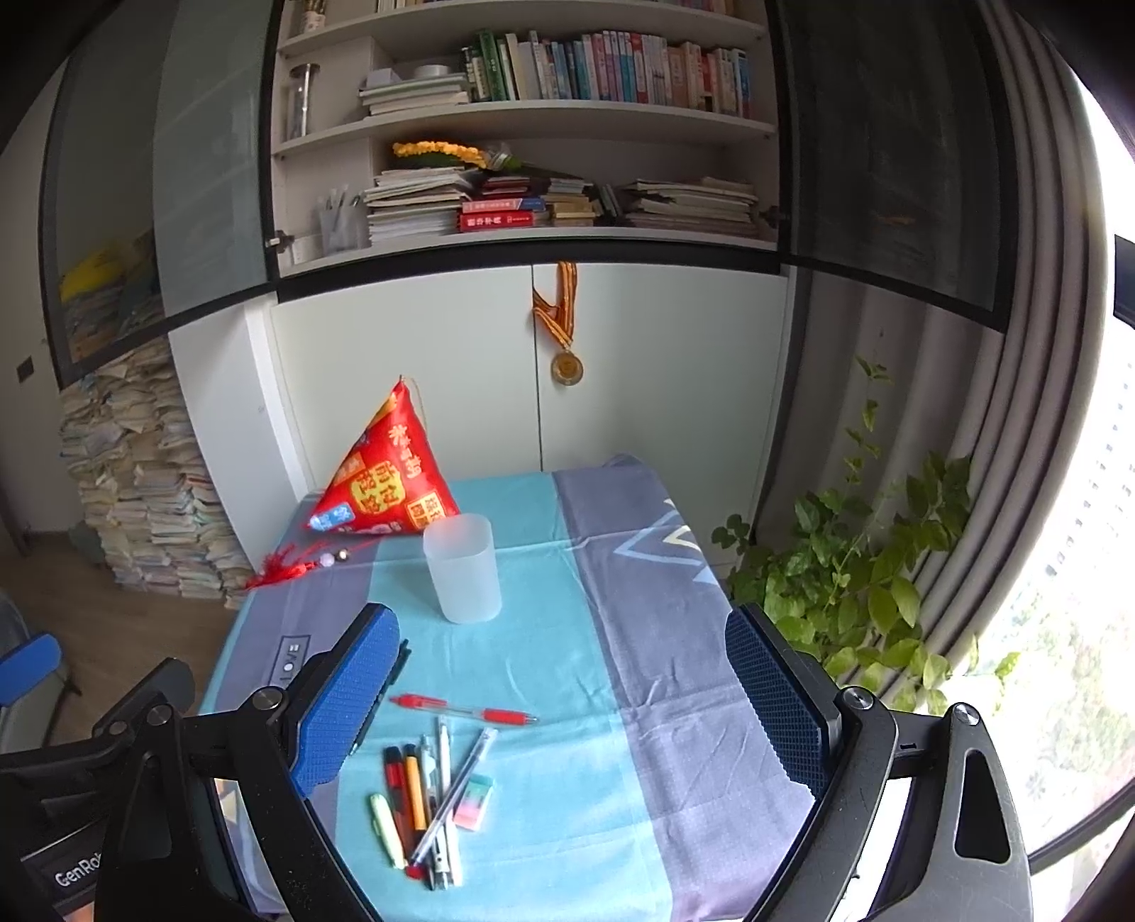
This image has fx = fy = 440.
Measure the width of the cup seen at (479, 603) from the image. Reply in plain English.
Around 0.065 m, I'd say.
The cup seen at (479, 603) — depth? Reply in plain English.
Around 0.427 m.
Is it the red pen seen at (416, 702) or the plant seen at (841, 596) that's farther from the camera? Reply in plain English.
The plant is the more distant one.
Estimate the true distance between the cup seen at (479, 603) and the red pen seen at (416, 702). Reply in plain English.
Close to 0.122 m.
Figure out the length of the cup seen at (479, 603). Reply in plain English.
0.112 m end to end.
